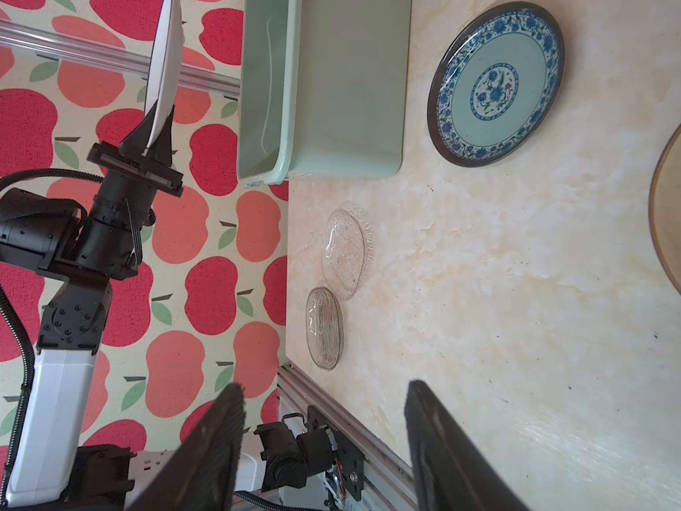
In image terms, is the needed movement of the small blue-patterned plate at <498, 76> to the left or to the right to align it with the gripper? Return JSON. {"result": "left"}
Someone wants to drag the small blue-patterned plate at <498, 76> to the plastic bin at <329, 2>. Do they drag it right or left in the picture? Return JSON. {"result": "left"}
